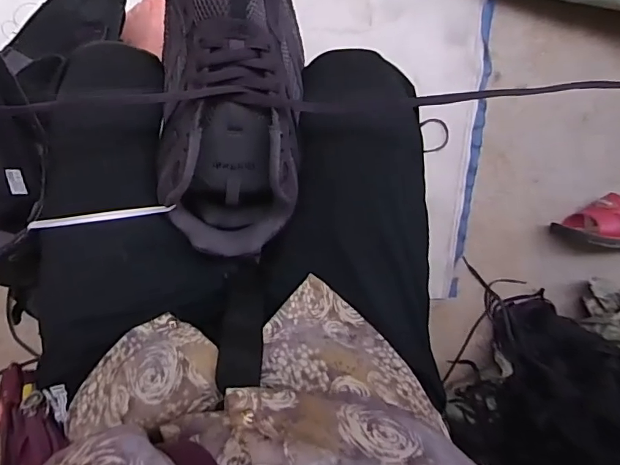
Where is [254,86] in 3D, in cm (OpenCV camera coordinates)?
(-4.2, -10.9, 34.6)

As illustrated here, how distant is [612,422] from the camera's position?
0.876 m

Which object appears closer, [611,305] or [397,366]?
[397,366]

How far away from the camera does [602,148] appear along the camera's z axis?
93.7 centimetres

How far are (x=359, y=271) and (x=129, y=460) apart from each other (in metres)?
0.224

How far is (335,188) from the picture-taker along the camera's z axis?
1.305 ft

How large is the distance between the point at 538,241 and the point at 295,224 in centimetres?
67.5

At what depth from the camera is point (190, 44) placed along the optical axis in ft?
1.128

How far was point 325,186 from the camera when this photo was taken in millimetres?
402

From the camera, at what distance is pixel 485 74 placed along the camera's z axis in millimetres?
867

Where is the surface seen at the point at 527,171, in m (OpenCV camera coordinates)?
(0.402, -0.116, 0.915)

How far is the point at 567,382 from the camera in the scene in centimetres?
88.0

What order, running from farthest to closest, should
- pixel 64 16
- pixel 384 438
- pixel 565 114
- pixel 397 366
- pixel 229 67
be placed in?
1. pixel 565 114
2. pixel 64 16
3. pixel 397 366
4. pixel 229 67
5. pixel 384 438

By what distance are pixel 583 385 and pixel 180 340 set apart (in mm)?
786

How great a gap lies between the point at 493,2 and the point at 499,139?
242 millimetres

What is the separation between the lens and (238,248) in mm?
395

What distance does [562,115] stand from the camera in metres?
0.906

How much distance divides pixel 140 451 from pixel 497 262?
2.738 ft

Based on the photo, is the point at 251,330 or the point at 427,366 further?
the point at 427,366

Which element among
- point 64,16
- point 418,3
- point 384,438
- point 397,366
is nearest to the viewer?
point 384,438

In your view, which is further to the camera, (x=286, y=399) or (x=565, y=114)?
(x=565, y=114)

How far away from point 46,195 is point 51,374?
0.499ft

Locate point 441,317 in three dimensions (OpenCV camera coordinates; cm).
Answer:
(24.3, 15.6, 92.9)
